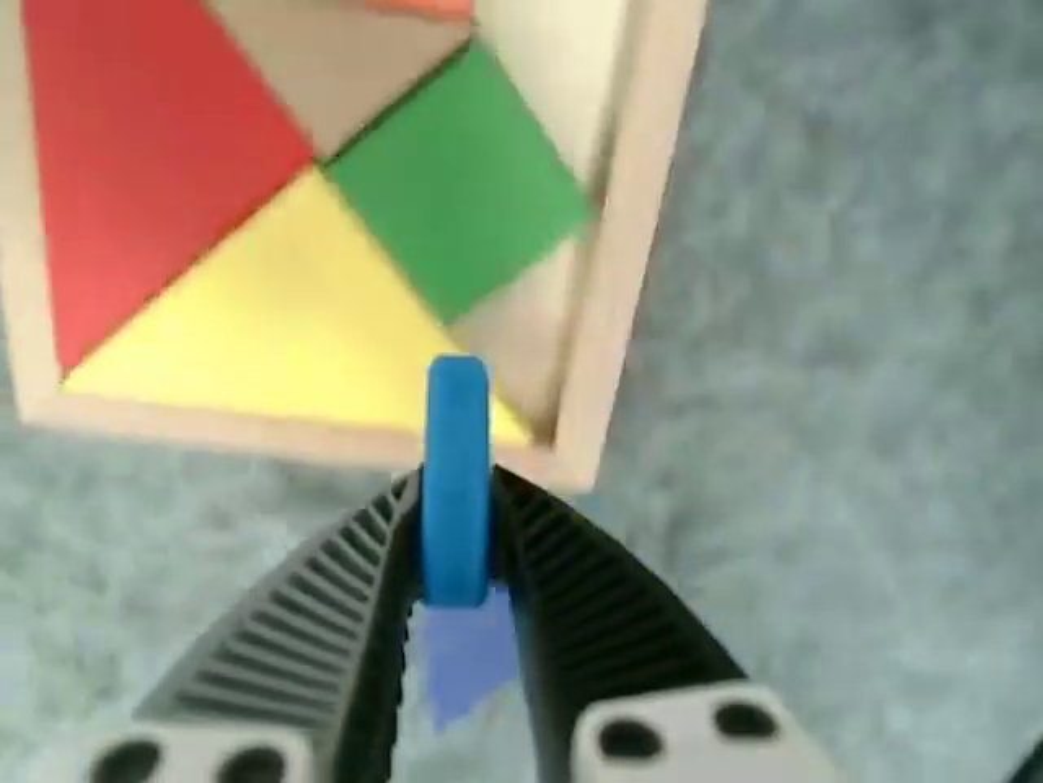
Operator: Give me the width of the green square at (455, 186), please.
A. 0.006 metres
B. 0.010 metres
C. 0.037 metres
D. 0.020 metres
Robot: C.
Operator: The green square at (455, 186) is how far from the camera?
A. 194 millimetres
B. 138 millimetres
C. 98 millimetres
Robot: B.
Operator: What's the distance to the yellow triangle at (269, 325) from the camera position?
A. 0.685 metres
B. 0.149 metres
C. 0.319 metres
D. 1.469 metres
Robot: B.
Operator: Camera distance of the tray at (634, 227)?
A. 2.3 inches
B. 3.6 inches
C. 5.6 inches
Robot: C.
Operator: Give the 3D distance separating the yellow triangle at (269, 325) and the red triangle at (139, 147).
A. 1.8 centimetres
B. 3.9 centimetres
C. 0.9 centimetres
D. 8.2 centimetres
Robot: B.
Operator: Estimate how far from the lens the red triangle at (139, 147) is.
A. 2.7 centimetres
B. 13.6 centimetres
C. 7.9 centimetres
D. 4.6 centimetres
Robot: B.
